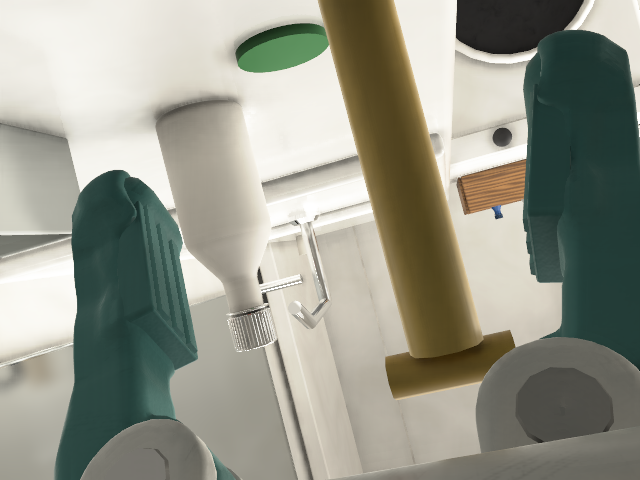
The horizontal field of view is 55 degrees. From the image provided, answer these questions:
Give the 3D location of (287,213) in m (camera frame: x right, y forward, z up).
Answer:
(-0.081, 1.523, 0.066)

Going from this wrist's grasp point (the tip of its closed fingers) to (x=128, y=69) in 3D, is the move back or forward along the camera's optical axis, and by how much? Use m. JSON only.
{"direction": "forward", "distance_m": 0.221}

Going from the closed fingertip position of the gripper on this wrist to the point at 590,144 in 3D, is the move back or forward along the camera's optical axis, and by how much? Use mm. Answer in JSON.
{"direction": "back", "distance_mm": 33}

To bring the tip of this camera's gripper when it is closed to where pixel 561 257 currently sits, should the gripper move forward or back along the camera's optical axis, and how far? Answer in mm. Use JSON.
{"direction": "back", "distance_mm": 36}

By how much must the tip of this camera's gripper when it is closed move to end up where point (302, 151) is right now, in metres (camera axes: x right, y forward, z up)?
(-0.024, 0.609, 0.088)

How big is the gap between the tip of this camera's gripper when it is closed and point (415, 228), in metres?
0.02

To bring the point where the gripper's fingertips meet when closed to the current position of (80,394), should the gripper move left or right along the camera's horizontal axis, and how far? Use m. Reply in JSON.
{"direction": "left", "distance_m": 0.038}

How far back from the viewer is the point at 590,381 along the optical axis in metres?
0.06

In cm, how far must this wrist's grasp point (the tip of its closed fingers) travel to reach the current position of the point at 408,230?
2.3

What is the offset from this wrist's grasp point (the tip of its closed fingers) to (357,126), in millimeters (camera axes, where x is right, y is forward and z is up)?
(5, 9, 6)

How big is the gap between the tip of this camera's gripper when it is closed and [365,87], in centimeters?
1.6

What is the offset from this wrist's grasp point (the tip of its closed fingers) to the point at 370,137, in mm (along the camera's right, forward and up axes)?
(8, 6, 3)

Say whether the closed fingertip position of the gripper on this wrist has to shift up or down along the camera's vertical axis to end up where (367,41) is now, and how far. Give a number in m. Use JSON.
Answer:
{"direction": "up", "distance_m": 0.023}

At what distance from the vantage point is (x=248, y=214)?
43.3 centimetres

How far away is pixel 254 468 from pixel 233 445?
0.588 ft

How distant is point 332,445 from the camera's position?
2.94 metres

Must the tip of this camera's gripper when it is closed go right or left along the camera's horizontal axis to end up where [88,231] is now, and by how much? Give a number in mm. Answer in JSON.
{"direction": "left", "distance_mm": 46}

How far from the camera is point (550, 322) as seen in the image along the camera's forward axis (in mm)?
3311

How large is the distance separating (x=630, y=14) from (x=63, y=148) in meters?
1.75

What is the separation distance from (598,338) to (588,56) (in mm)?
49
